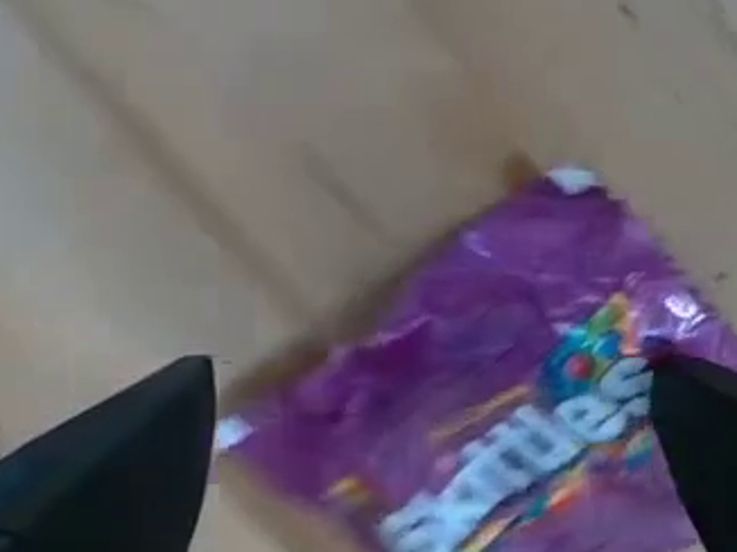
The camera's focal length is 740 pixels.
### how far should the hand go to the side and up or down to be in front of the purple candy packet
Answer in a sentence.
In the wrist camera view, aligning the jaws with the purple candy packet takes a move of 0.004 m to the right and 0.021 m down.

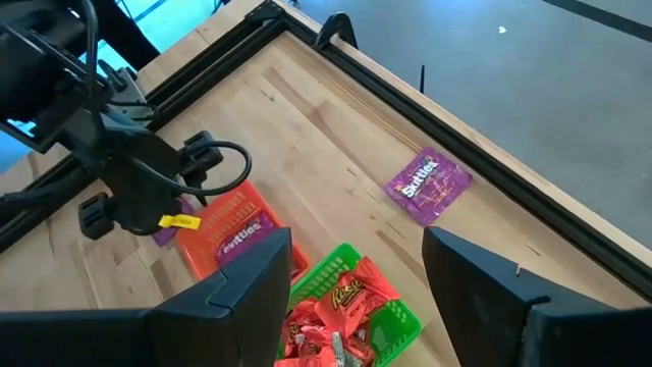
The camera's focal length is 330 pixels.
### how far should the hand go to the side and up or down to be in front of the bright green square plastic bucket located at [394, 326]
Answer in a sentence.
In the wrist camera view, aligning the jaws with the bright green square plastic bucket located at [394, 326] takes a move of 0.052 m to the right and 0.202 m down.

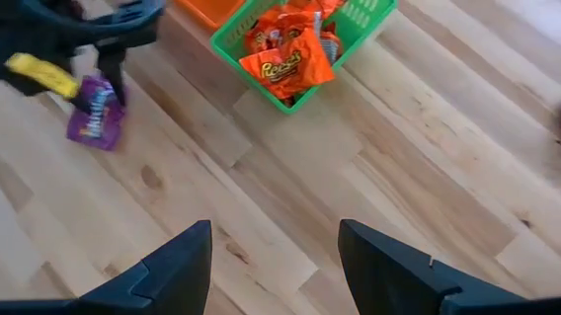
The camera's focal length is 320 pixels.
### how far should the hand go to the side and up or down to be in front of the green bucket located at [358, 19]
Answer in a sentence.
In the wrist camera view, aligning the jaws with the green bucket located at [358, 19] takes a move of 0.104 m to the right and 0.097 m up.

